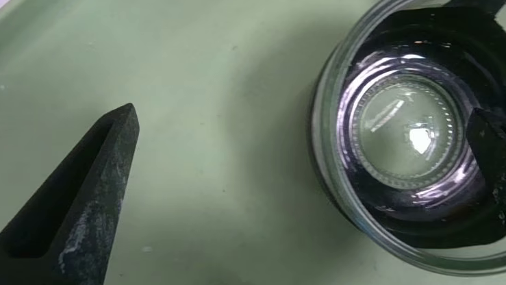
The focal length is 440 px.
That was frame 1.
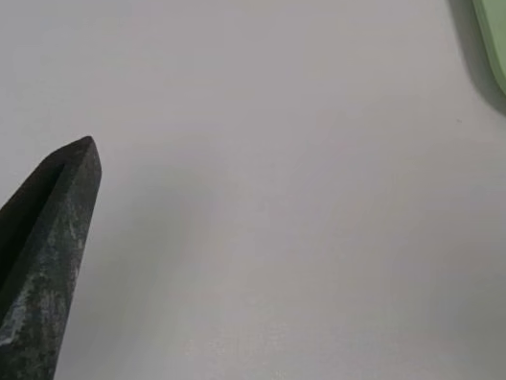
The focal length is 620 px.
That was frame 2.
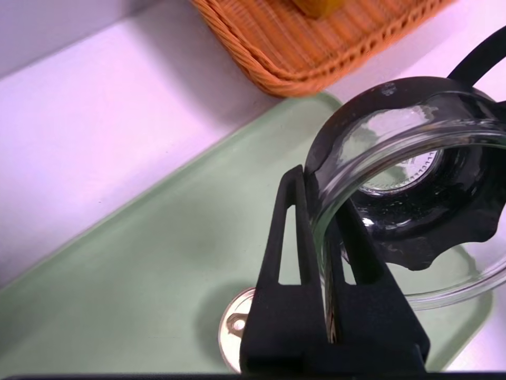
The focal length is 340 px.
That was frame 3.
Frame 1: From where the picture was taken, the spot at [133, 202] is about 15.5 cm away.
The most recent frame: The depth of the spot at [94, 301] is 27.0 cm.
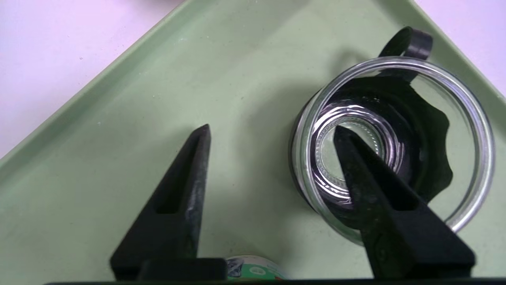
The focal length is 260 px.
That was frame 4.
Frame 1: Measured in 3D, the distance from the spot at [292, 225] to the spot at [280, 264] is 1.4 cm.
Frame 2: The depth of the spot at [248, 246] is 25.0 cm.
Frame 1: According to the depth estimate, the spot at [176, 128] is 15.7 cm from the camera.
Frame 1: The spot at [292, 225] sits 15.5 cm from the camera.
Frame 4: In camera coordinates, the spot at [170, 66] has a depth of 14.6 cm.
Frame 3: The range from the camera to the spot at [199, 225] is 29.3 cm.
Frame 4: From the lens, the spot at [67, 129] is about 14.1 cm away.
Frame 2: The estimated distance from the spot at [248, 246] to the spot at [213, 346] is 4.1 cm.
